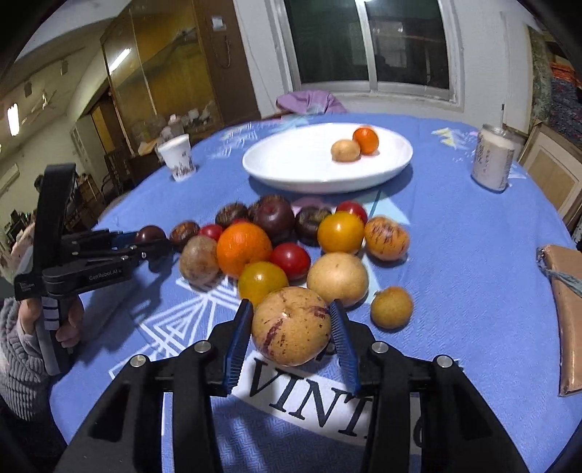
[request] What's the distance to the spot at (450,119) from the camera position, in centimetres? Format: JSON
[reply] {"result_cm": 93.2}
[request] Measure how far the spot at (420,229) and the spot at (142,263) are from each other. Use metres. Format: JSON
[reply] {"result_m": 0.325}
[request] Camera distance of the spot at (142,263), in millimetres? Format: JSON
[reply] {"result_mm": 240}
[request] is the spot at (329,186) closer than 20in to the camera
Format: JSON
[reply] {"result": true}
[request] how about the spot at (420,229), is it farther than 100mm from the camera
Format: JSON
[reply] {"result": true}
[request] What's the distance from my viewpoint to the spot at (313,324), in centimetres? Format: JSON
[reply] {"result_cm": 10.2}
